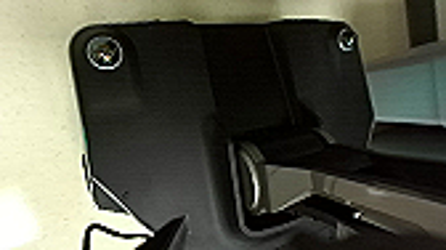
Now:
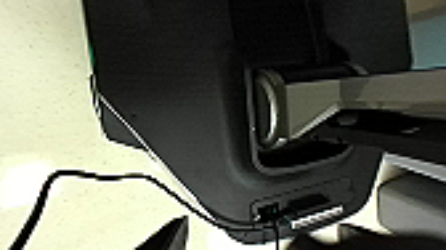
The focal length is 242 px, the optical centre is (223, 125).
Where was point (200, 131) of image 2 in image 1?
[189, 201]
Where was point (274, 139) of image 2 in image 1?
[258, 208]
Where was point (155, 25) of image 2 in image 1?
[144, 106]
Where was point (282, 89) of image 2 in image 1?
[262, 167]
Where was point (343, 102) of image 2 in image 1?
[314, 189]
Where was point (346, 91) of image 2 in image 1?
[316, 181]
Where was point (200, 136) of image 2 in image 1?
[189, 206]
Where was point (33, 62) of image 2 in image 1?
[19, 127]
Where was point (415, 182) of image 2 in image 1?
hidden
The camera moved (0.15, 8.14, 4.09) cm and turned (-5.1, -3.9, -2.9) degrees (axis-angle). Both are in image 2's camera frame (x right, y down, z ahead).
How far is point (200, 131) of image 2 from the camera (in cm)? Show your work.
Same point in image 1: (189, 201)
Lens distortion: small
With the camera's turn undone = (189, 201) rotated by (5.1, 3.9, 2.9) degrees = (203, 176)
Parallax in y = 176 - 131 = 45 px
Pixels from centre = 176 - 125 = 51 px
Depth = (focal length * move down - pixels from centre * move ahead) / parallax = (242 * 8.14 - 51 * 4.09) / 45 = (1969.88 - 208.59) / 45 = 1761.29 / 45 = 39.1 cm
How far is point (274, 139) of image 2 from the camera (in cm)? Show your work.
Same point in image 1: (258, 208)
Lens distortion: small
With the camera's turn undone = (258, 208) rotated by (5.1, 3.9, 2.9) degrees = (270, 187)
Parallax in y = 187 - 139 = 48 px
Pixels from centre = 187 - 125 = 62 px
Depth = (focal length * move down - pixels from centre * move ahead) / parallax = (242 * 8.14 - 62 * 4.09) / 48 = (1969.88 - 253.58) / 48 = 1716.3 / 48 = 35.8 cm
